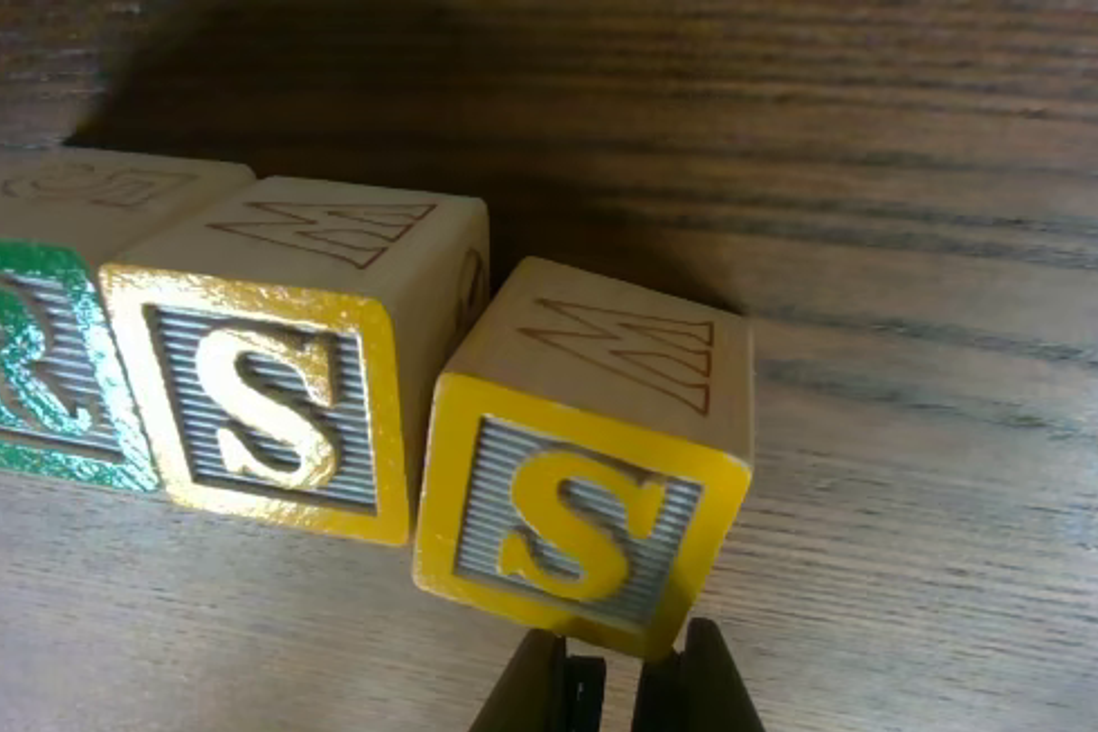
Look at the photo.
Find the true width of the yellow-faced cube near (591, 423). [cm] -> 3.1
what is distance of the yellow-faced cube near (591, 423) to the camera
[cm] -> 6.9
